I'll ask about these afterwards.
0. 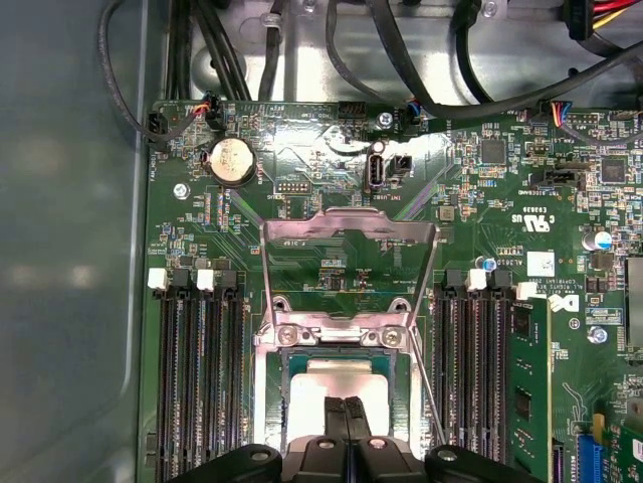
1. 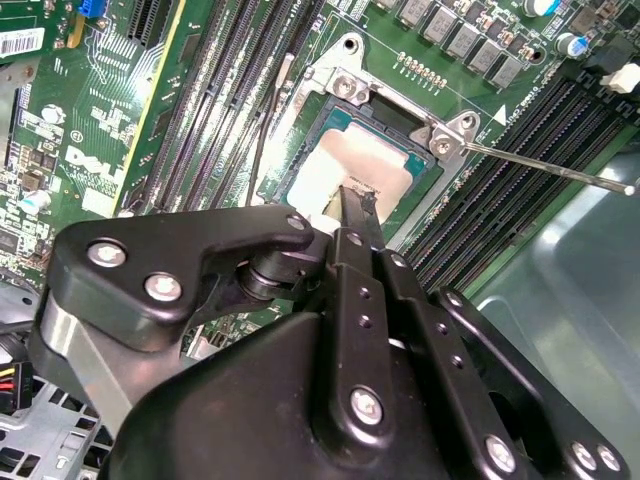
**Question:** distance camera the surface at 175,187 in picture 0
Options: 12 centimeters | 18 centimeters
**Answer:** 18 centimeters

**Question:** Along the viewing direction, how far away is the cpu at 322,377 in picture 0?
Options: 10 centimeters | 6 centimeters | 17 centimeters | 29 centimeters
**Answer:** 17 centimeters

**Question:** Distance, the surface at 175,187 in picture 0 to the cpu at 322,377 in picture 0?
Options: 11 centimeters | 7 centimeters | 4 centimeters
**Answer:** 11 centimeters

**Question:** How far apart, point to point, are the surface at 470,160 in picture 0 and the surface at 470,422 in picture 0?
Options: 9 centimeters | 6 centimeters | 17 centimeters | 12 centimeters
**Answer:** 12 centimeters

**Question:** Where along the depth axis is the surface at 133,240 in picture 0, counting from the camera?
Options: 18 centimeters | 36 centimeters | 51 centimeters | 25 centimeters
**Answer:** 18 centimeters

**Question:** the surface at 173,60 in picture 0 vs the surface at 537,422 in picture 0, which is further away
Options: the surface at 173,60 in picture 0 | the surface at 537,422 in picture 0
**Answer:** the surface at 173,60 in picture 0

